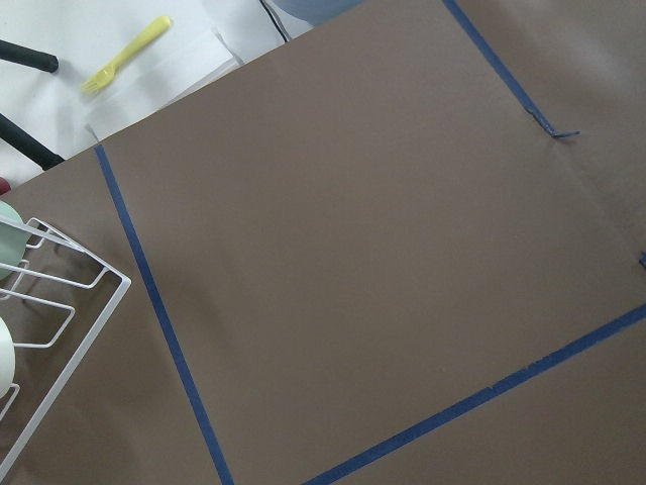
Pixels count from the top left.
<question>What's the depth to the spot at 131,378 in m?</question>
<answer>0.432m</answer>
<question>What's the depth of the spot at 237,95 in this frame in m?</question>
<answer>0.494m</answer>
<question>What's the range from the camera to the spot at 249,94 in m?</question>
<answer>0.492m</answer>
